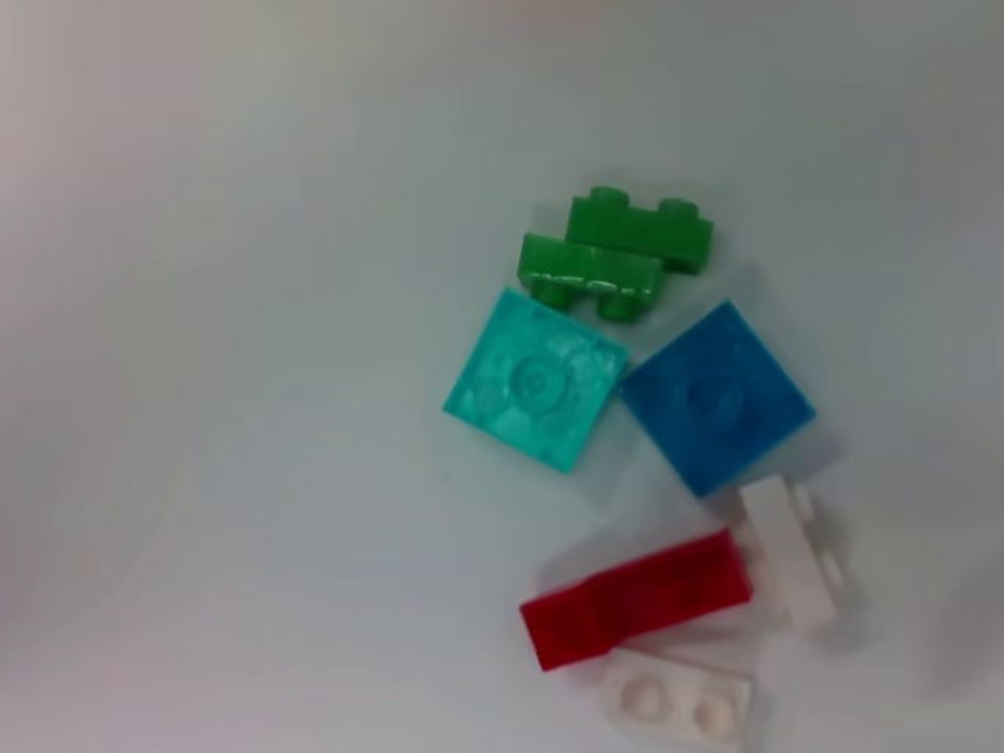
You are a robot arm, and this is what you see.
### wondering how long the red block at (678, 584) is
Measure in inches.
Roughly 1.9 inches

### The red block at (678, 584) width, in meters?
Roughly 0.015 meters

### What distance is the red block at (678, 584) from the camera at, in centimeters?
Roughly 20.7 centimeters

